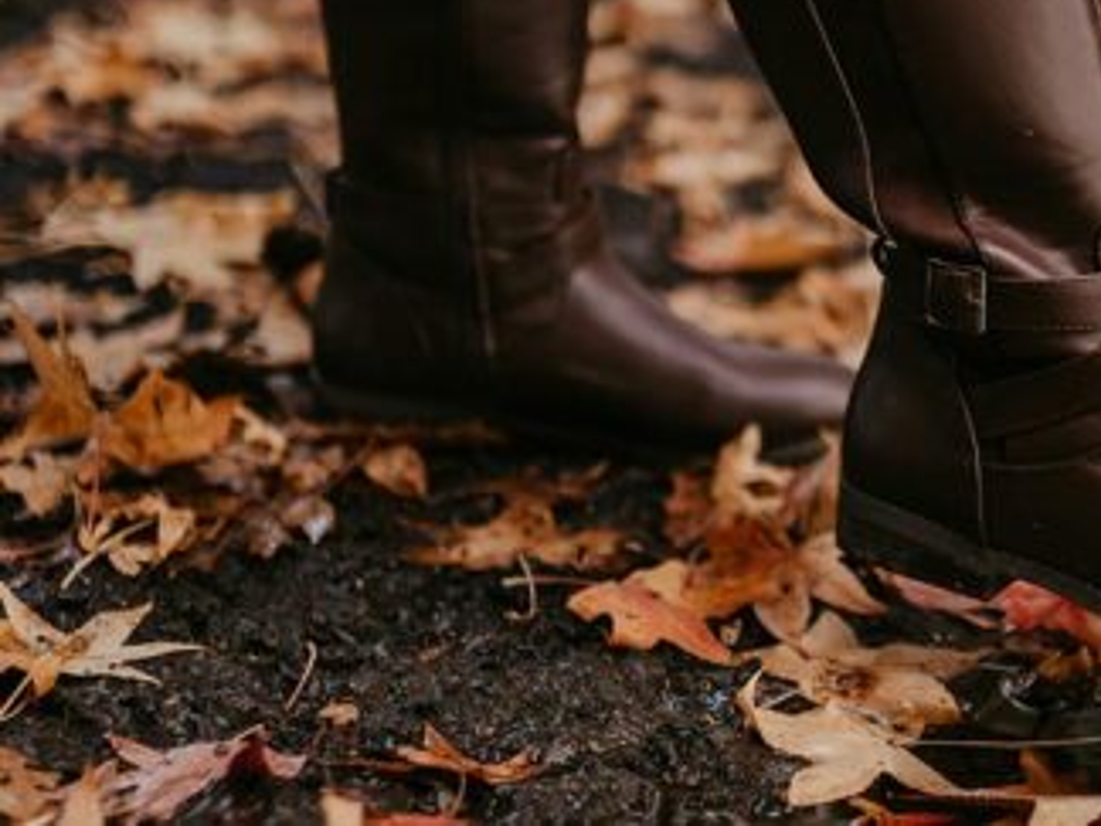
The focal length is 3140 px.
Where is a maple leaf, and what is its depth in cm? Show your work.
Pixel: (171, 232)
Edge pixels: (42, 226), (283, 219)
Apparent span = sqrt((283 - 42)^2 + (226 - 219)^2) = 241 px
True span: about 12.5 cm
Distance from the camera = focal length * true span / apparent span = 3140 * 12.5 / 241 = 162.9 cm
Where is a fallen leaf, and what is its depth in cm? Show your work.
Pixel: (518, 538)
Edge pixels: (409, 552), (623, 538)
Apparent span = sqrt((623 - 409)^2 + (552 - 538)^2) = 214 px
True span: about 9.0 cm
Distance from the camera = focal length * true span / apparent span = 3140 * 9.0 / 214 = 132.1 cm
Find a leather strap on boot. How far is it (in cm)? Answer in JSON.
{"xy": [1044, 297], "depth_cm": 117.6}
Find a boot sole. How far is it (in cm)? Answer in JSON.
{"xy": [997, 572], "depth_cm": 122.3}
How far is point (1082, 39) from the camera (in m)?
1.183
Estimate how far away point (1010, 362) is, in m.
1.202
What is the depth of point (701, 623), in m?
1.244
